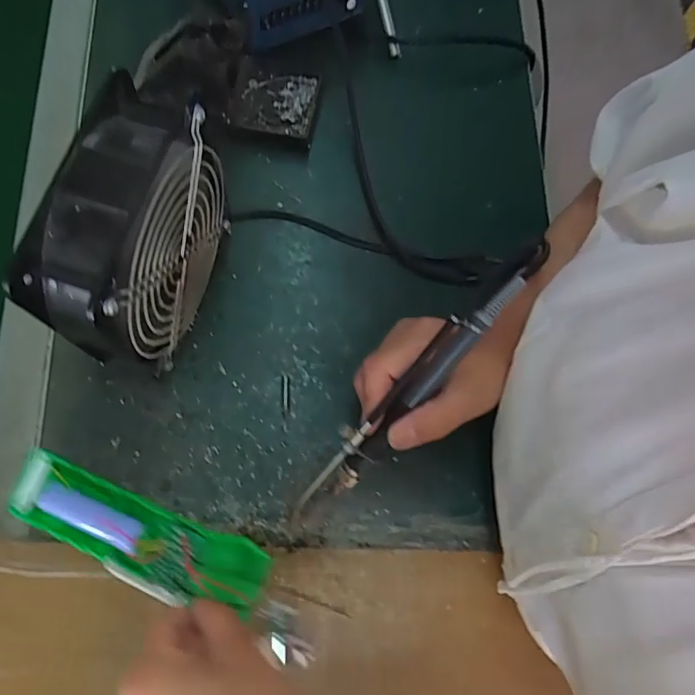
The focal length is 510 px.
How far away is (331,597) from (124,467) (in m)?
0.169

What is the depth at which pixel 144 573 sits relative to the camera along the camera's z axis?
27.3 centimetres

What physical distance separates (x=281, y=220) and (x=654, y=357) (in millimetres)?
274

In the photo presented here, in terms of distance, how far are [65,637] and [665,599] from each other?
0.333 m

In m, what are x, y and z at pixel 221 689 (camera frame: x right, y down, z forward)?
(-0.056, 0.150, 0.214)

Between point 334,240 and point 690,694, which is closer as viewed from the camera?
point 690,694

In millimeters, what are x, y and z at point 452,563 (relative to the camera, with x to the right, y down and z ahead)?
(66, 145, 349)

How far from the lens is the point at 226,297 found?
0.388 metres

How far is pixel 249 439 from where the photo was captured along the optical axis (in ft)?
1.196

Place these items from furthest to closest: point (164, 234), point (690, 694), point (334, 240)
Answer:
point (334, 240)
point (164, 234)
point (690, 694)

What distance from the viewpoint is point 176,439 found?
0.359 metres

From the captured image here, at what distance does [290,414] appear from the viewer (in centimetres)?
37.2

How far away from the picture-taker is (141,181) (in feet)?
0.829

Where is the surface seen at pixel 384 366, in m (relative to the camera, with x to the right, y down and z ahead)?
(0.019, 0.012, 0.306)

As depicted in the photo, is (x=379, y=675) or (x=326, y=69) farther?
(x=326, y=69)

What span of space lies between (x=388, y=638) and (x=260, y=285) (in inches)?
10.40

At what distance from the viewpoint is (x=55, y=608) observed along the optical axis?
1.014ft

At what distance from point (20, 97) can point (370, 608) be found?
700mm

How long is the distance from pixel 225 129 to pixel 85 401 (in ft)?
0.790

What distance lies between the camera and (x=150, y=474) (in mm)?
349

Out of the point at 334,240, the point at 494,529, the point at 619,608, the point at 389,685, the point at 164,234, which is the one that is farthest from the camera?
the point at 334,240

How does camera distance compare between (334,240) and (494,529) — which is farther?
(334,240)

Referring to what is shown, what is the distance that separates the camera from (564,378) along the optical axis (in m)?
0.286
